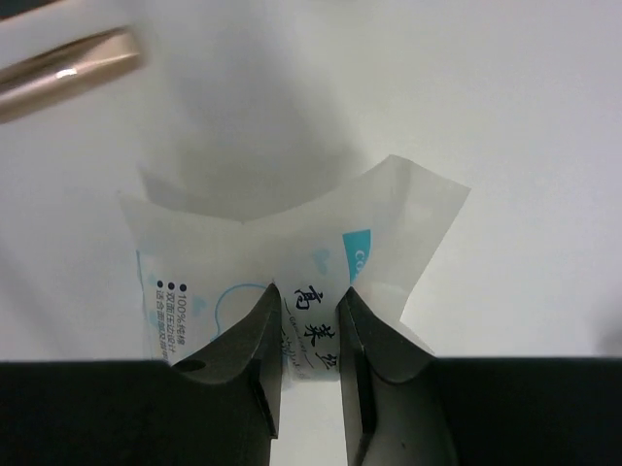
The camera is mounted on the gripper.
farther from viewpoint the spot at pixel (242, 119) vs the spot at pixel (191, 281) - the spot at pixel (242, 119)
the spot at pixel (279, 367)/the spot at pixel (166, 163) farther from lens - the spot at pixel (166, 163)
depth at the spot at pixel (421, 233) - 6.4 inches
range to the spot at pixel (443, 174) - 8.5 inches
